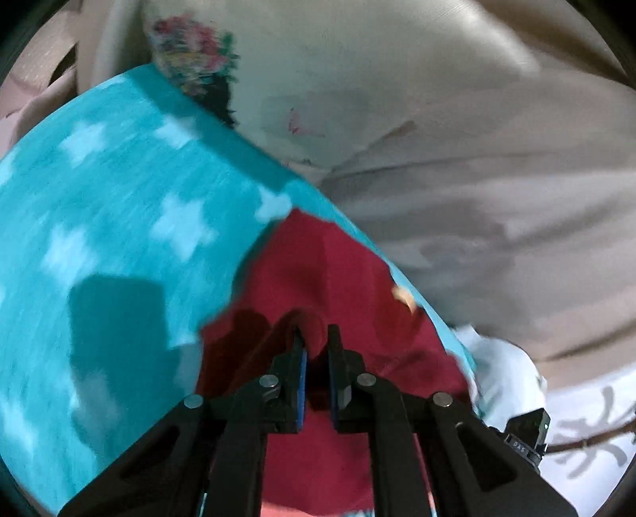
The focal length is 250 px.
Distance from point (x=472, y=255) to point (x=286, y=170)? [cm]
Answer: 28.4 cm.
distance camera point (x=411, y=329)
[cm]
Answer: 32.9 cm.
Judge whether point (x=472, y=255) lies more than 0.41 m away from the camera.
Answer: No.
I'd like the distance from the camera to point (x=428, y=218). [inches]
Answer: 11.8 in.
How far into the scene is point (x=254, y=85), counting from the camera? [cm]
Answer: 14.1 cm.
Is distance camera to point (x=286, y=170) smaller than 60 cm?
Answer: Yes.
